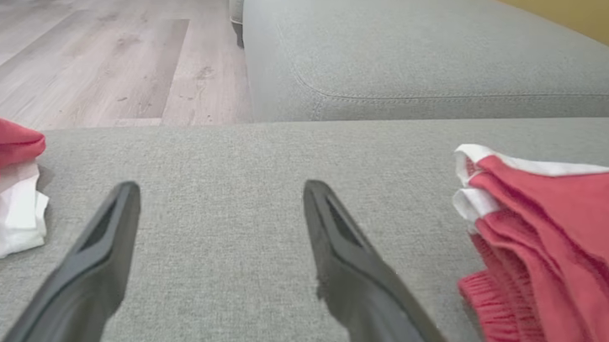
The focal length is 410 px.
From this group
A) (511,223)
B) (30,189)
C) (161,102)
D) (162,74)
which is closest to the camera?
(511,223)

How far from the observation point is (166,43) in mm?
1784

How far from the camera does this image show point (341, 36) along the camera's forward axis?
0.680 metres

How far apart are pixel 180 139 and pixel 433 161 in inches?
8.01

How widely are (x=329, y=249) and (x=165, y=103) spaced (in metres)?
1.267

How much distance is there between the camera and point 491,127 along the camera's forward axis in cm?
39.5

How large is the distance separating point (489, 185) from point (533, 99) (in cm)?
45.4

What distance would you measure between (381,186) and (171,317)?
16.5 centimetres

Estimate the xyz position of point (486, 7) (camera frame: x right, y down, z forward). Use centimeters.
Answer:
(34.1, -31.2, 84.6)

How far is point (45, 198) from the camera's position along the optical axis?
0.796 feet

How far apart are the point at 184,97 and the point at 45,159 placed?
1043mm

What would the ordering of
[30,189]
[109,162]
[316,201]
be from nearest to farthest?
[316,201], [30,189], [109,162]

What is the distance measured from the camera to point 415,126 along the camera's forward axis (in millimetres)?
395

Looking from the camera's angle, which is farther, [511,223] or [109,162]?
[109,162]

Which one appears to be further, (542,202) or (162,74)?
(162,74)

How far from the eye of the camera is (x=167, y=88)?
134.4 centimetres

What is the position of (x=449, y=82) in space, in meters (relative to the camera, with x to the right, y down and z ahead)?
(0.185, -0.116, 0.575)

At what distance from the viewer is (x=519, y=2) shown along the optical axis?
41.00 inches

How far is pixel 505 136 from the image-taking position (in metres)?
0.378

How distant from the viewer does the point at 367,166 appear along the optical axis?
317 mm

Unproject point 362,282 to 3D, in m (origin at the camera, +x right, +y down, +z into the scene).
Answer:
(0.010, 0.021, 0.079)

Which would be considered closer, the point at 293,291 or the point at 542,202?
the point at 542,202

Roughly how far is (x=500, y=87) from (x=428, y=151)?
11.81 inches
